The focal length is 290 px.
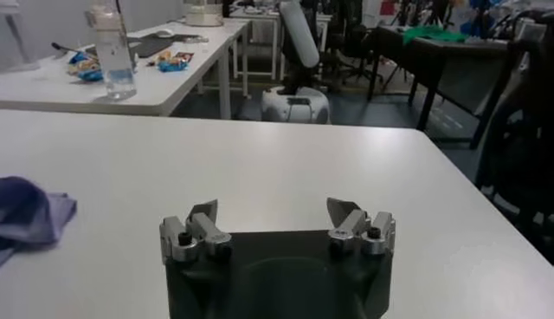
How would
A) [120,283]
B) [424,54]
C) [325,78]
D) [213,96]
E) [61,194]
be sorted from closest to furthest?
[120,283]
[61,194]
[424,54]
[213,96]
[325,78]

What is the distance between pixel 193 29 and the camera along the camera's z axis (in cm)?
195.7

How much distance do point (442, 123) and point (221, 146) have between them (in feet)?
8.920

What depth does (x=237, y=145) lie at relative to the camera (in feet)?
1.744

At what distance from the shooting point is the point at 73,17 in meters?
2.169

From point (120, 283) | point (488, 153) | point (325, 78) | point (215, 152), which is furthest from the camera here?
point (325, 78)

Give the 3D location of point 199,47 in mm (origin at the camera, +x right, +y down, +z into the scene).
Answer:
(-391, -560, 1388)

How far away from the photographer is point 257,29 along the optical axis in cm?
499.1

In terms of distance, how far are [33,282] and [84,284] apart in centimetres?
4.9

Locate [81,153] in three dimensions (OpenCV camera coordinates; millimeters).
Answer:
(-337, -15, 484)

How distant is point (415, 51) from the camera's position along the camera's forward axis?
2106 mm

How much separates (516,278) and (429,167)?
22.0 centimetres

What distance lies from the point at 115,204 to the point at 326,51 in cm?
370.2

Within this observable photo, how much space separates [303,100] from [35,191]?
2.108m

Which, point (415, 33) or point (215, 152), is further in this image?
point (415, 33)

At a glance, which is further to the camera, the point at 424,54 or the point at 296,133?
the point at 424,54

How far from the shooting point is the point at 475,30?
5086 millimetres

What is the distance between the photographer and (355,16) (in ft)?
11.522

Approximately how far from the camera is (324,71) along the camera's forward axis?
149.19 inches

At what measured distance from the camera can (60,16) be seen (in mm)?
2047

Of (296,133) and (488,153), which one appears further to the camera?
(488,153)

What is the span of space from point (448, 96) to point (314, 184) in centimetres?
243.2

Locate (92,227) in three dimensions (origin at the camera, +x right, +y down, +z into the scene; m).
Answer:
(-0.226, 0.078, 0.342)
